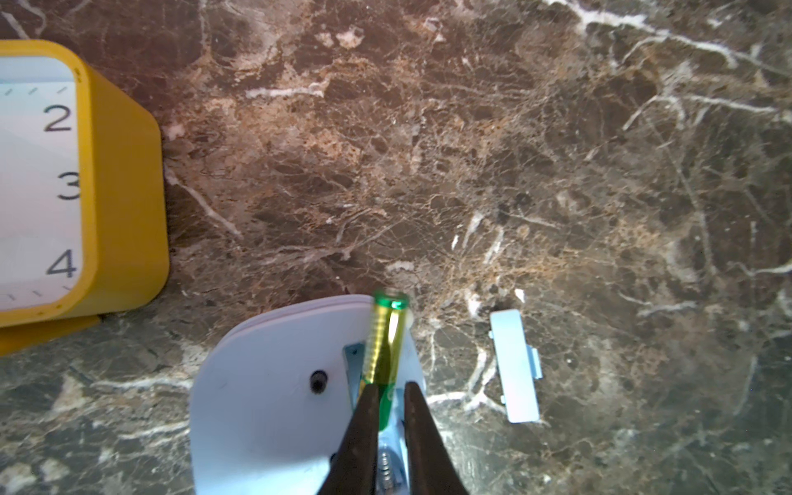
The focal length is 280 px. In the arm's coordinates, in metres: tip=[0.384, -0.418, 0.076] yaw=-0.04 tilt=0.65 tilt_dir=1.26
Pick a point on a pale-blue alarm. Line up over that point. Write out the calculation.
Pale-blue alarm: pixel (265, 385)
Spot straight below the gripper: (386, 392)
Gap right in the picture ~ -0.044 m
Gap up in the picture ~ 0.001 m
Picture right, in the arm's axes = (cos(yaw), sin(yaw)) = (cos(-0.04), sin(-0.04)) = (0.999, -0.040)
Picture up, in the arm's axes = (-sin(yaw), cos(yaw)) = (0.040, 0.999)
Move = gap right * picture right + gap up * picture up = -0.044 * (0.999, -0.040) + 0.001 * (0.040, 0.999) = (-0.044, 0.003) m
Target = tip + move = (0.384, -0.418) + (-0.044, 0.003) = (0.340, -0.415) m
Distance to move = sqrt((-0.044)**2 + 0.003**2) = 0.044 m
Lined up before the move (within 0.02 m)? 0.044 >= 0.02, so no
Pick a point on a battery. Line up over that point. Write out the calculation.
Battery: pixel (383, 342)
Spot straight below the gripper: (386, 392)
Gap right in the picture ~ -0.002 m
Gap up in the picture ~ 0.017 m
Picture right, in the arm's axes = (cos(yaw), sin(yaw)) = (cos(-0.04), sin(-0.04)) = (0.999, -0.040)
Picture up, in the arm's axes = (-sin(yaw), cos(yaw)) = (0.040, 0.999)
Move = gap right * picture right + gap up * picture up = -0.002 * (0.999, -0.040) + 0.017 * (0.040, 0.999) = (-0.001, 0.017) m
Target = tip + move = (0.384, -0.418) + (-0.001, 0.017) = (0.383, -0.401) m
Distance to move = sqrt((-0.001)**2 + 0.017**2) = 0.017 m
Lined up before the move (within 0.02 m)? 0.017 < 0.02, so yes
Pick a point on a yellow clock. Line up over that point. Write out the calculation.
Yellow clock: pixel (124, 193)
Spot straight below the gripper: (386, 392)
Gap right in the picture ~ -0.105 m
Gap up in the picture ~ 0.072 m
Picture right, in the arm's axes = (cos(yaw), sin(yaw)) = (cos(-0.04), sin(-0.04)) = (0.999, -0.040)
Picture up, in the arm's axes = (-sin(yaw), cos(yaw)) = (0.040, 0.999)
Move = gap right * picture right + gap up * picture up = -0.105 * (0.999, -0.040) + 0.072 * (0.040, 0.999) = (-0.102, 0.076) m
Target = tip + move = (0.384, -0.418) + (-0.102, 0.076) = (0.282, -0.342) m
Distance to move = sqrt((-0.102)**2 + 0.076**2) = 0.127 m
Lined up before the move (within 0.02 m)? 0.127 >= 0.02, so no
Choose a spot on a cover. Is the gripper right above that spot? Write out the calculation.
Cover: pixel (515, 365)
Spot straight below the gripper: (386, 392)
Gap right in the picture ~ 0.082 m
Gap up in the picture ~ -0.007 m, ignoring height (the point only appears above the landing spot because of the viewpoint)
Picture right, in the arm's axes = (cos(yaw), sin(yaw)) = (cos(-0.04), sin(-0.04)) = (0.999, -0.040)
Picture up, in the arm's axes = (-sin(yaw), cos(yaw)) = (0.040, 0.999)
Move = gap right * picture right + gap up * picture up = 0.082 * (0.999, -0.040) + (-0.007) * (0.040, 0.999) = (0.082, -0.010) m
Target = tip + move = (0.384, -0.418) + (0.082, -0.010) = (0.466, -0.428) m
Distance to move = sqrt(0.082**2 + (-0.010)**2) = 0.083 m
Lined up (within 0.02 m)? 0.083 >= 0.02, so no
